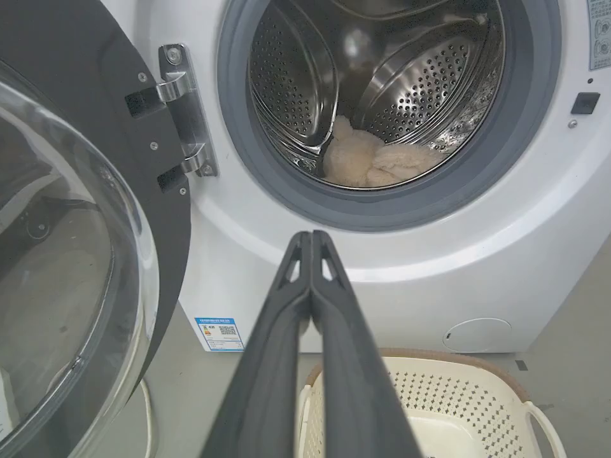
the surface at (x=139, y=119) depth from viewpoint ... 10.4 inches
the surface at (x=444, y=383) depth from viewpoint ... 18.3 inches
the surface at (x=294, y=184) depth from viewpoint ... 15.9 inches
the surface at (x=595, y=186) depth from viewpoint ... 12.7 inches
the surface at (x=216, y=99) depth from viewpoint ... 12.8 inches
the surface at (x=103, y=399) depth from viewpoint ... 9.0 inches
